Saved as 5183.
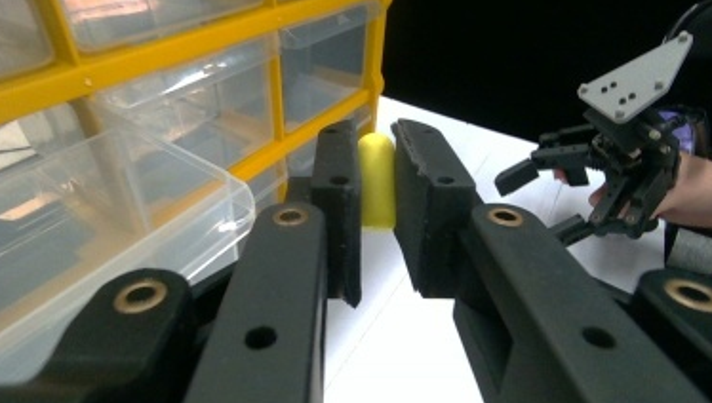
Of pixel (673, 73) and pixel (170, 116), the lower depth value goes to pixel (170, 116).
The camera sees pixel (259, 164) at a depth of 0.291 meters.
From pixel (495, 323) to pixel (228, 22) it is 0.214 meters.
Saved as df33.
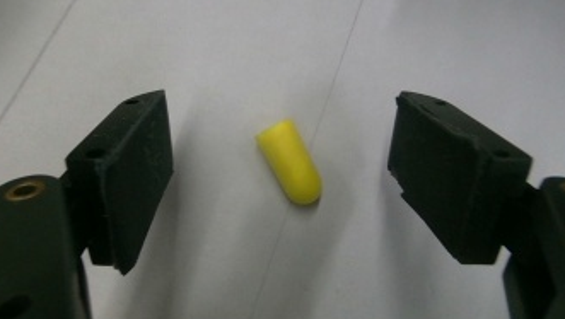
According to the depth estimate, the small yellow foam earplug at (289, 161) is 0.105 meters from the camera.
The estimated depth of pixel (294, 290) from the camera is 0.107 meters.
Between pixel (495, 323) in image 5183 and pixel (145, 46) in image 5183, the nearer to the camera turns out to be pixel (495, 323) in image 5183.
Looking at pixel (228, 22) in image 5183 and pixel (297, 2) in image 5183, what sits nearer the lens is pixel (228, 22) in image 5183.
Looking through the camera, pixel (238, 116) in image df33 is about 0.117 meters away.
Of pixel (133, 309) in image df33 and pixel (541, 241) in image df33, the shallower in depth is pixel (541, 241) in image df33.
